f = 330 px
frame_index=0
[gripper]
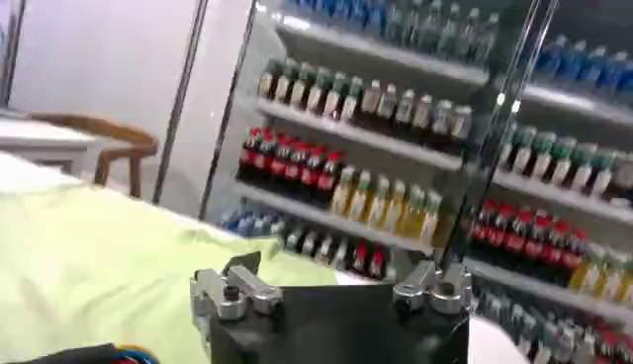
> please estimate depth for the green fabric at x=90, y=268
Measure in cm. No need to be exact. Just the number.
40
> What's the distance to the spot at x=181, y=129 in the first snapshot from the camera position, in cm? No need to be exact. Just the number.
202
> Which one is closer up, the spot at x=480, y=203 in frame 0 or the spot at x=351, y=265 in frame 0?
spot at x=480, y=203 in frame 0
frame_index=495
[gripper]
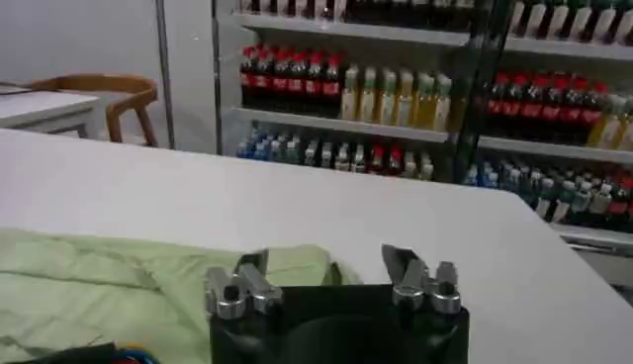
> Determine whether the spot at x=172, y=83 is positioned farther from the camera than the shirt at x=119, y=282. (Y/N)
Y
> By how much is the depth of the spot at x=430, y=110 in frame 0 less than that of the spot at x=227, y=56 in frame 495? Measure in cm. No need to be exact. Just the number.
59
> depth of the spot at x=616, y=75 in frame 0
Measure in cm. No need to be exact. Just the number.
119
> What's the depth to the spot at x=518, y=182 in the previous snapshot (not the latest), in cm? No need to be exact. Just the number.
121
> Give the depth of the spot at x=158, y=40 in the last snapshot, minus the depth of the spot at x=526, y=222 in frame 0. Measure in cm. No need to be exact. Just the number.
64
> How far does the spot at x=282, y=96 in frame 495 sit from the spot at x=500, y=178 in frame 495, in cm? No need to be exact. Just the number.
97
